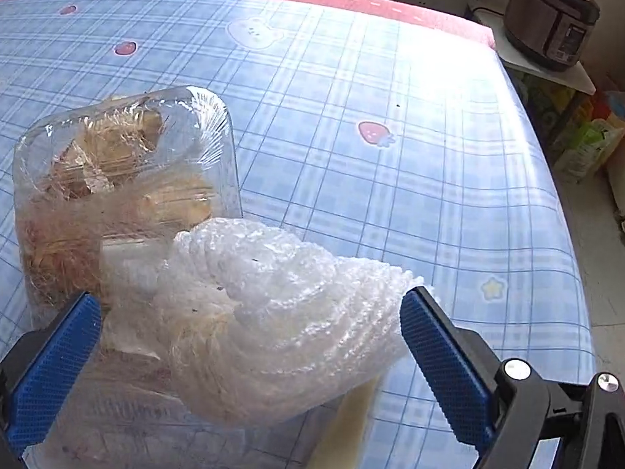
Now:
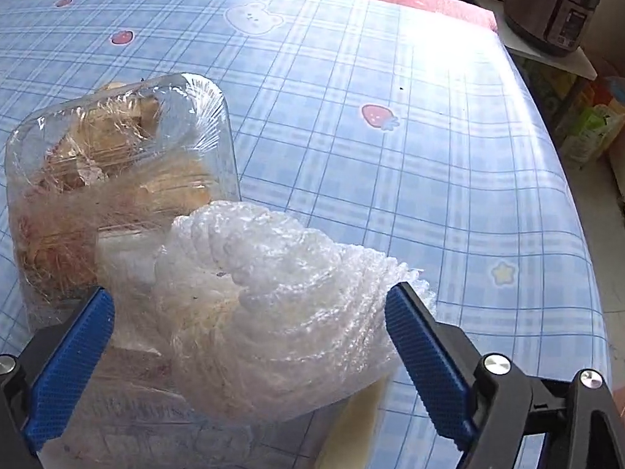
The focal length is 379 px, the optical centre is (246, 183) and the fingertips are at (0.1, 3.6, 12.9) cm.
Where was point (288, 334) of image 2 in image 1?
[279, 348]
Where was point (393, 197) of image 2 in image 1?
[387, 212]
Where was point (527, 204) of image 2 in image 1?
[518, 221]
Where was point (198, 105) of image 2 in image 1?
[203, 119]
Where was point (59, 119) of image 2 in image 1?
[67, 127]
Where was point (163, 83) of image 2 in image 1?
[169, 96]
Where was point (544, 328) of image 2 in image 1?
[531, 342]
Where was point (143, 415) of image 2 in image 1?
[141, 417]
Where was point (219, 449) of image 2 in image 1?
[214, 452]
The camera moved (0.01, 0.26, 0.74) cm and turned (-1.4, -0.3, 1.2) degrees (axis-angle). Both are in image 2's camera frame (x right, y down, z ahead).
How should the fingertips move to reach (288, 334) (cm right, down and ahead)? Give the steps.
Match in image 1: (279, 348)
Lens distortion: small
With the camera's turn undone = (279, 348) rotated by (1.4, 0.3, -1.2) degrees = (284, 336)
Parallax in x = 284 - 288 = -4 px, too small to triangulate
Depth ≈ 9.0 cm
Right of the camera ≈ 1.1 cm
Down from the camera ≈ 3.8 cm
From the fingertips = (right, down, depth) - fingertips = (1.1, 3.8, 9.0) - (0.1, 3.6, 12.9) = (1.0, 0.2, -3.9) cm
Between the fingers? maybe
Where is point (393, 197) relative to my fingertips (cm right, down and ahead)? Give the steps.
Match in image 1: (387, 212)
Lens distortion: small
With the camera's turn undone = (387, 212) rotated by (1.4, 0.3, -1.2) degrees = (390, 200)
Parallax in x = 390 - 393 = -3 px, too small to triangulate
Depth ≈ 23.2 cm
Right of the camera ≈ 9.6 cm
Down from the camera ≈ 0.9 cm
From the fingertips = (right, down, depth) - fingertips = (9.6, 0.9, 23.2) - (0.1, 3.6, 12.9) = (9.5, -2.7, 10.3) cm
Between the fingers? no
